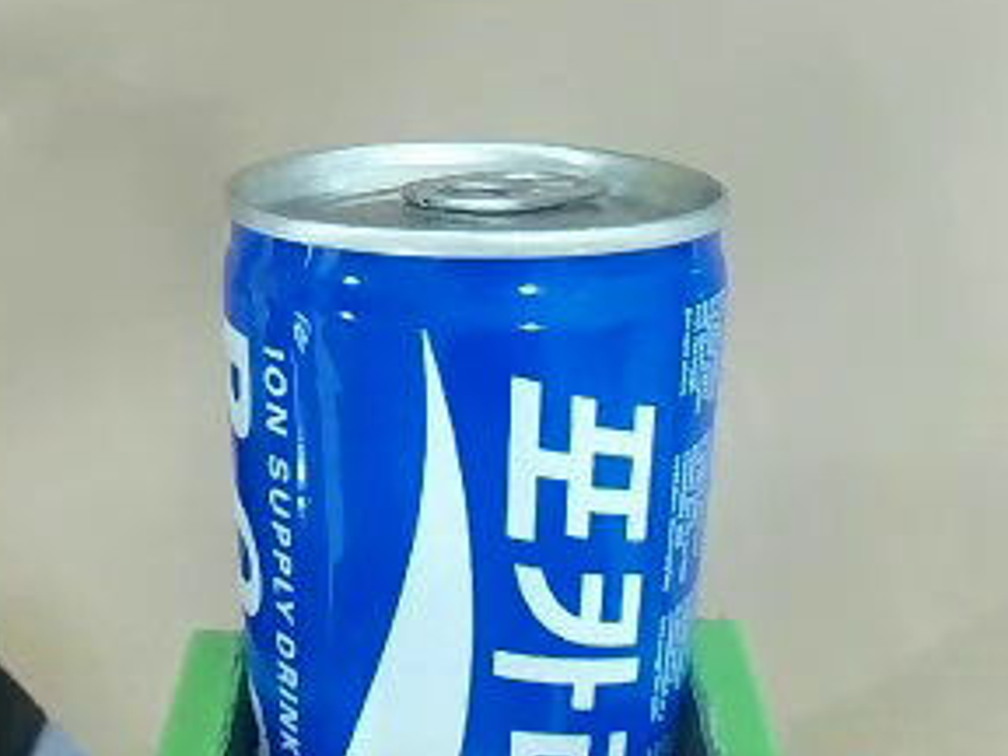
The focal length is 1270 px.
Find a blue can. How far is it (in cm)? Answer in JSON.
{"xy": [470, 495], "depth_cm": 10.8}
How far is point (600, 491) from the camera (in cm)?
10.9
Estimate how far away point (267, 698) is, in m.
0.124
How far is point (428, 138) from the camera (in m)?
0.389
